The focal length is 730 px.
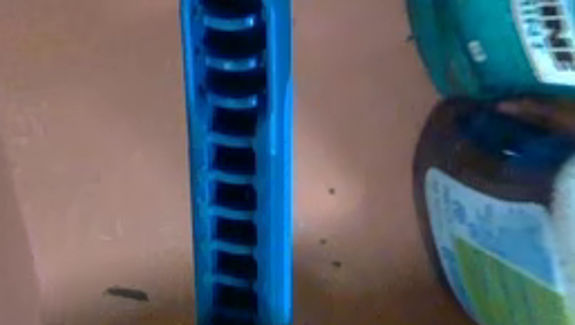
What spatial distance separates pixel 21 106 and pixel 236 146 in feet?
0.598

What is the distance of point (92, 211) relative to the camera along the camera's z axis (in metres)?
0.251

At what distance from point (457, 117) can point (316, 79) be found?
51 mm

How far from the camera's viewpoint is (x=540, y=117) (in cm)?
22.9

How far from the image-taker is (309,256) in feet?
0.882

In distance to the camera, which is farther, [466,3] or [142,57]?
[142,57]

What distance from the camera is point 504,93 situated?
9.02 inches

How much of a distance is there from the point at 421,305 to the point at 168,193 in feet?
0.343

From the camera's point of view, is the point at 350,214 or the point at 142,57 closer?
the point at 142,57

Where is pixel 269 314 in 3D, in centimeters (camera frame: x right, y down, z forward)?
(-0.2, 1.8, 8.6)

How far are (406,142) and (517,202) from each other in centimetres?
7.5

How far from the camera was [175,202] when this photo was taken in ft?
0.840

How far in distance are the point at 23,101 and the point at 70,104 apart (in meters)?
0.016

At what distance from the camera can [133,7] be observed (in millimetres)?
243

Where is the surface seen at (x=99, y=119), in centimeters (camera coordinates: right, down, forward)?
(-6.5, -1.5, 24.6)

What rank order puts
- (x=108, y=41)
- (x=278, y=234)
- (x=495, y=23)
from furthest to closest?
(x=108, y=41) > (x=495, y=23) > (x=278, y=234)

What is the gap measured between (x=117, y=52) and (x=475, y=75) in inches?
4.66

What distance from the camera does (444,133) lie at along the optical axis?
0.854 feet

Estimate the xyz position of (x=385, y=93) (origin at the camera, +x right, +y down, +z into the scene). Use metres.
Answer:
(0.035, -0.025, 0.265)

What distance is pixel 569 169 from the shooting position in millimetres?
182

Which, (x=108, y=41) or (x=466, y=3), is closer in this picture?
(x=466, y=3)

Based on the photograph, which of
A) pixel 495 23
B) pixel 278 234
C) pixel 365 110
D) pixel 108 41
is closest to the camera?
pixel 278 234

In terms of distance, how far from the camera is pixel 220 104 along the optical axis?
0.077 metres
